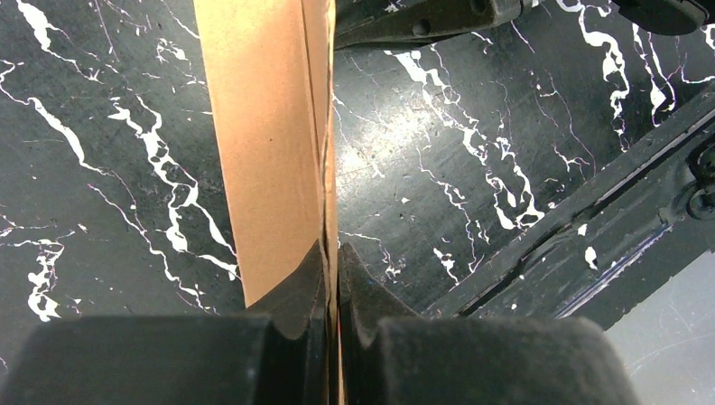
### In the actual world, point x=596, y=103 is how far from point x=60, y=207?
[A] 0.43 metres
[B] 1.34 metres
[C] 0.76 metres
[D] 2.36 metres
A

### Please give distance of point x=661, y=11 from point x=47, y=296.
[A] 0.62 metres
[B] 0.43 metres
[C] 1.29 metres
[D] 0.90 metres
B

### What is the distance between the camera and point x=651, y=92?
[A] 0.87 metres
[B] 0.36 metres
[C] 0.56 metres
B

